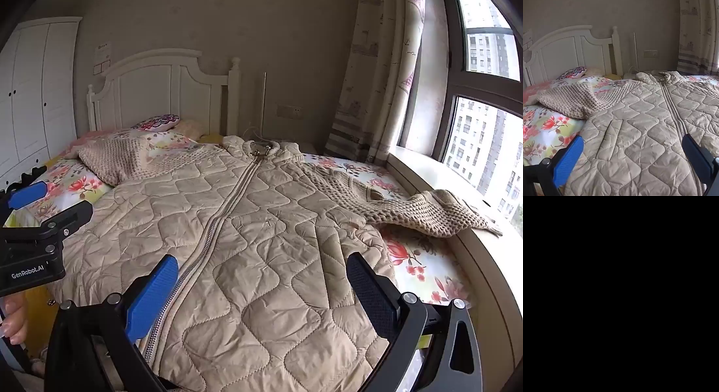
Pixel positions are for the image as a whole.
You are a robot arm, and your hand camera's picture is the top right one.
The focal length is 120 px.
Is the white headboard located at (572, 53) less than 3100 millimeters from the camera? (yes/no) Yes
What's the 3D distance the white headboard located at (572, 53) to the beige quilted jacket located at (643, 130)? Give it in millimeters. 1325
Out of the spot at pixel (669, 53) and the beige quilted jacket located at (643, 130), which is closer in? beige quilted jacket located at (643, 130)
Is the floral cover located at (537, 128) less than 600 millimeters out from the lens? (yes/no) Yes
